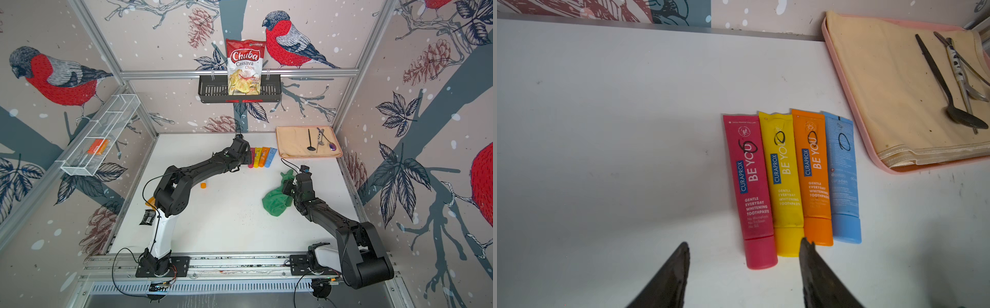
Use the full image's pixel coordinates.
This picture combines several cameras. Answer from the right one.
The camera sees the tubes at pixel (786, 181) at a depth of 175 mm.
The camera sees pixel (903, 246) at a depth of 203 mm.
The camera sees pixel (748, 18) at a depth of 286 mm.
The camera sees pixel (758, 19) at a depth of 289 mm.
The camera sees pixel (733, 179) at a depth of 177 mm.
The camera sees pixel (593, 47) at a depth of 212 mm.
